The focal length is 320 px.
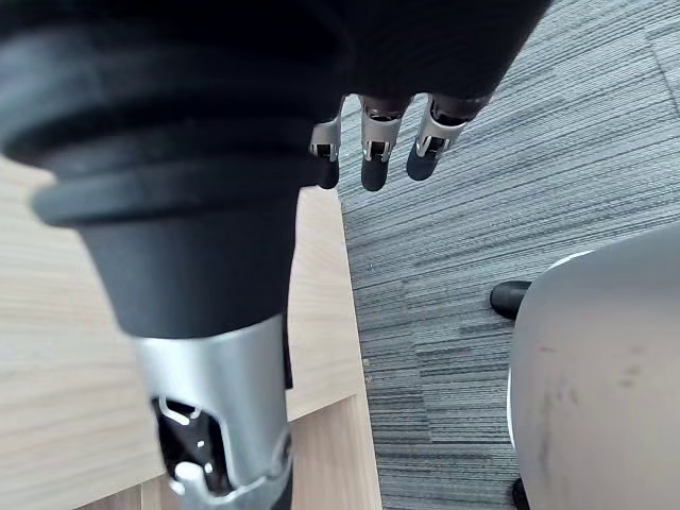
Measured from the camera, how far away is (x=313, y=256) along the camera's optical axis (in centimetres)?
56.7

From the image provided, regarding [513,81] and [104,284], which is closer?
[104,284]

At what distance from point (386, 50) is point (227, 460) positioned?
0.278ft

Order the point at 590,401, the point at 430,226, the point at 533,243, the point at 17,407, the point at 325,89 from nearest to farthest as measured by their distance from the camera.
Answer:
1. the point at 325,89
2. the point at 590,401
3. the point at 17,407
4. the point at 533,243
5. the point at 430,226

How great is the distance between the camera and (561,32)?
576 mm

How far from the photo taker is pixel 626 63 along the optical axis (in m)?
0.520

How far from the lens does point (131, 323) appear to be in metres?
0.059

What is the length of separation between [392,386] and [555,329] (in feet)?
1.663

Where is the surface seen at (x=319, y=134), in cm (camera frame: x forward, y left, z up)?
(12.3, 0.4, 5.1)

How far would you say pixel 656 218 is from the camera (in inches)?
18.76

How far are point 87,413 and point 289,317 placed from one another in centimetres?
26.2

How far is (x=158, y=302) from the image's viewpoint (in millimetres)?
55

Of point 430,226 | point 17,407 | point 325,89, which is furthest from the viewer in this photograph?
point 430,226

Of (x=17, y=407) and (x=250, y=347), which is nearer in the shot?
(x=250, y=347)

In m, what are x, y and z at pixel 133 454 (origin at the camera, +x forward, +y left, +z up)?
(0.244, 0.152, -0.144)

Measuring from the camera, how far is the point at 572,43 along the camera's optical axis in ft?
1.856

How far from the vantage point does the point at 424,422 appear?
60.1 centimetres

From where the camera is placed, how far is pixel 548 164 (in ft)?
1.835

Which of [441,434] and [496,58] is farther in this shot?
[441,434]

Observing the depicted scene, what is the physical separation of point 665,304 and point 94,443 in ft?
1.125

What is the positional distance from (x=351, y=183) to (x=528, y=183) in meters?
0.361

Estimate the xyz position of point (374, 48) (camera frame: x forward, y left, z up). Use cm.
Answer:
(6.1, -0.8, 4.2)

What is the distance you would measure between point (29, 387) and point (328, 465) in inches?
21.68
